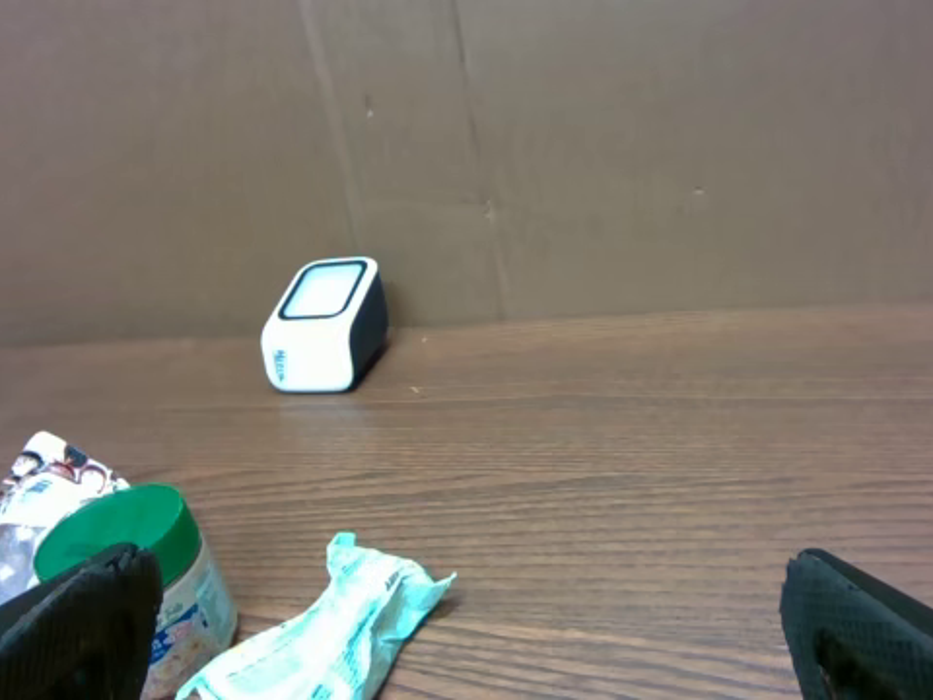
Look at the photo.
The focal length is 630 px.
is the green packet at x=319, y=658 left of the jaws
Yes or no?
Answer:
Yes
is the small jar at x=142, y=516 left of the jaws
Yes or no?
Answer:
Yes
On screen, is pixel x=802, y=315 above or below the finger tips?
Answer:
Above
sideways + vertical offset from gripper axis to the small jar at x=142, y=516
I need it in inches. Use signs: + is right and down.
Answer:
[-6.5, 5.0]
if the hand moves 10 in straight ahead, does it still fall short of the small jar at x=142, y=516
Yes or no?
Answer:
No
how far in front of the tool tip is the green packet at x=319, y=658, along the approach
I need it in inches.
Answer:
4.8
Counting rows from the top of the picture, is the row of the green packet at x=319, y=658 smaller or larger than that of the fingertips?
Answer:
Larger
